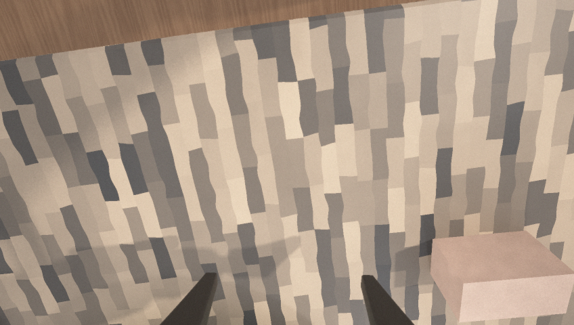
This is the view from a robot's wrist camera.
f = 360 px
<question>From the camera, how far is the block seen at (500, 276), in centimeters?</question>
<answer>18.8 centimeters</answer>
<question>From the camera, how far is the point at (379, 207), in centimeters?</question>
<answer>21.4 centimeters</answer>
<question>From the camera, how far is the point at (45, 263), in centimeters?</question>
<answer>22.5 centimeters</answer>
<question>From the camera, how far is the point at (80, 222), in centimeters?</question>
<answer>21.5 centimeters</answer>
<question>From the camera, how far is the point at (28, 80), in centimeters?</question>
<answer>18.3 centimeters</answer>
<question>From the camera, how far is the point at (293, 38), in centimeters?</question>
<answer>17.7 centimeters</answer>
